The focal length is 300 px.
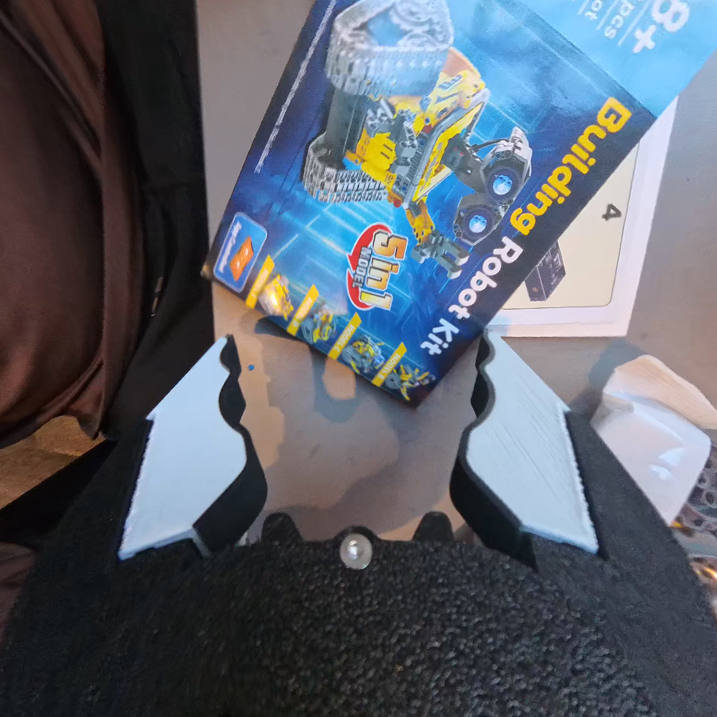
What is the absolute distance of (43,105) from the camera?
0.618 ft

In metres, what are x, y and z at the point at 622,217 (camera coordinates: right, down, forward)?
(0.109, -0.058, 0.124)

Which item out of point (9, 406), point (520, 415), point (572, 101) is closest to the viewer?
point (520, 415)

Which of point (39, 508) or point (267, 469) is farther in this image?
point (39, 508)

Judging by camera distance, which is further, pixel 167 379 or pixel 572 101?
pixel 167 379

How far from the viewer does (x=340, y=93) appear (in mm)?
118

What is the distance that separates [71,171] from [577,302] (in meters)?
0.31

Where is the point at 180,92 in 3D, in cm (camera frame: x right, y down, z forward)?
(-12.5, -18.7, 21.2)

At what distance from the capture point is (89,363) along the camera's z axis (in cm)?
24.0

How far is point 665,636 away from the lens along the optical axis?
0.05 metres

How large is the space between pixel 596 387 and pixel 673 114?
4.42 inches

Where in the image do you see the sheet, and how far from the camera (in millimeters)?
(620,271), 131 millimeters

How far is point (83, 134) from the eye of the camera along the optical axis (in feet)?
0.67

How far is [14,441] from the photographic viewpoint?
10.77 inches

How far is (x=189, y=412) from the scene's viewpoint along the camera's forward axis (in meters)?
0.09

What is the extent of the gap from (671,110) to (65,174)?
1.040ft

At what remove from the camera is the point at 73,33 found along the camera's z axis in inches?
8.10

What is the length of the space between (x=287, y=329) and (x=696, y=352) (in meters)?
0.19
